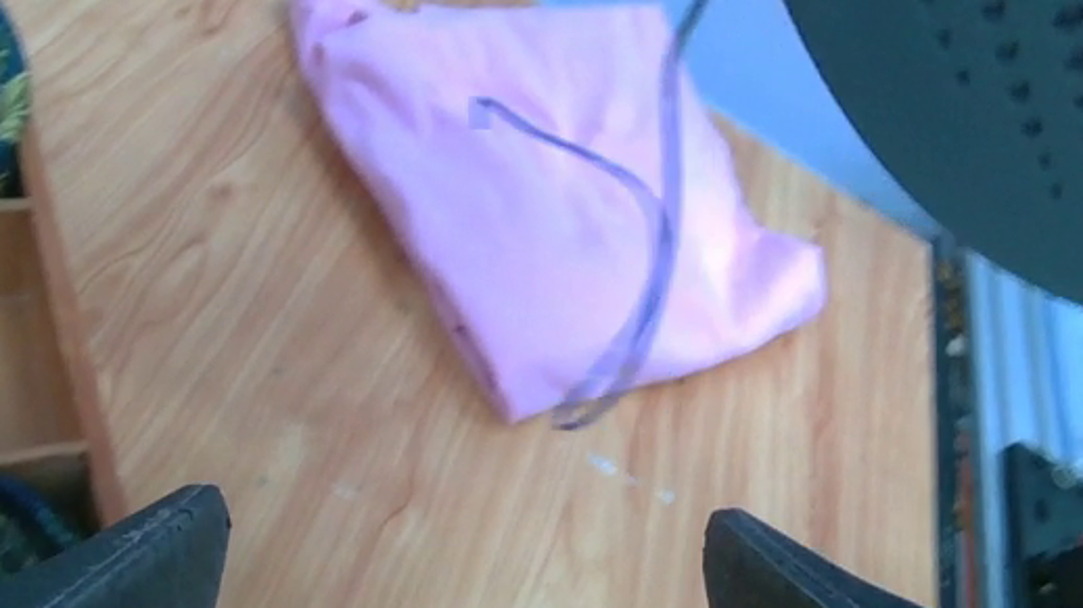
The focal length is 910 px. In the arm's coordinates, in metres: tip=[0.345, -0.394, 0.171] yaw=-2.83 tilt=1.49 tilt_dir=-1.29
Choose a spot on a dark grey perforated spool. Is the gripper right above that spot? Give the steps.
Dark grey perforated spool: at (1075, 47)
Spot straight below the gripper: (463, 518)
Error right in the image ≈ 0.014 m
Error up in the image ≈ -0.006 m, ignoring height (the point only appears above the landing spot because of the viewpoint)
Image right, in the arm's axes = (cos(yaw), sin(yaw)) = (cos(-2.83), sin(-2.83)) = (-0.952, -0.307)
Image up, in the arm's axes = (-sin(yaw), cos(yaw)) = (0.307, -0.952)
Move = error right · image right + error up · image up = 0.014 · (-0.952, -0.307) + (-0.006) · (0.307, -0.952) = (-0.015, 0.001) m
Goal = tip + move = (0.345, -0.394) + (-0.015, 0.001) = (0.330, -0.393) m
Distance to move = √((-0.015)² + 0.001²) = 0.015 m
Lined up (within 0.02 m)? 0.015 < 0.02, so yes
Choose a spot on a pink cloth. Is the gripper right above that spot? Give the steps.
Pink cloth: at (521, 228)
Spot straight below the gripper: (463, 518)
Error right in the image ≈ 0.066 m
Error up in the image ≈ 0.212 m
Image right, in the arm's axes = (cos(yaw), sin(yaw)) = (cos(-2.83), sin(-2.83)) = (-0.952, -0.307)
Image up, in the arm's axes = (-sin(yaw), cos(yaw)) = (0.307, -0.952)
Move = error right · image right + error up · image up = 0.066 · (-0.952, -0.307) + 0.212 · (0.307, -0.952) = (0.002, -0.222) m
Goal = tip + move = (0.345, -0.394) + (0.002, -0.222) = (0.347, -0.616) m
Distance to move = √(0.002² + (-0.222)²) = 0.222 m
Lined up (within 0.02 m)? 0.222 ≥ 0.02, so no
